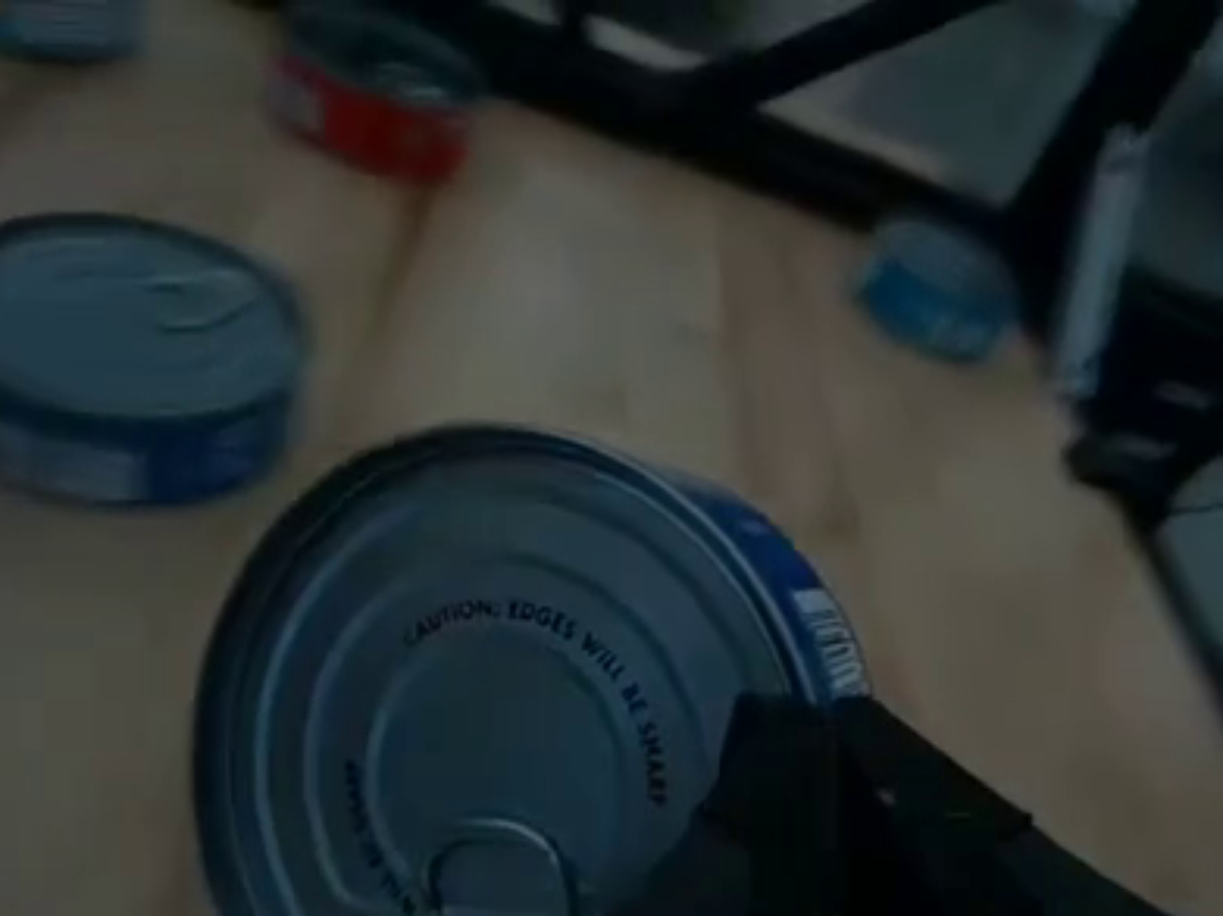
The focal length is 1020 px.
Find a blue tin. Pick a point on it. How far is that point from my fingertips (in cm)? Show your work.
Where the fingertips would meet: at (844, 748), depth ≈ 11.0 cm
Blue tin: at (936, 292), depth ≈ 48.6 cm
Forward = object depth − fingertip depth = 48.6 − 11.0 = 37.6 cm
Right of the fingertips ≈ 7.9 cm
Down from the fingertips ≈ -15.3 cm
Total distance = √(forward² + right² + down²) = √(37.6² + 7.9² + (-15.3)²) = 41.4 cm
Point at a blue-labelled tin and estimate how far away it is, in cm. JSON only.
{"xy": [123, 332], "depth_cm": 25.3}
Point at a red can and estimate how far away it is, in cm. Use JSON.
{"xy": [380, 89], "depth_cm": 39.0}
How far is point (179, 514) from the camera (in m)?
0.259
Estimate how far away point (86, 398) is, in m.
0.234
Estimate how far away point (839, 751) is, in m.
0.090
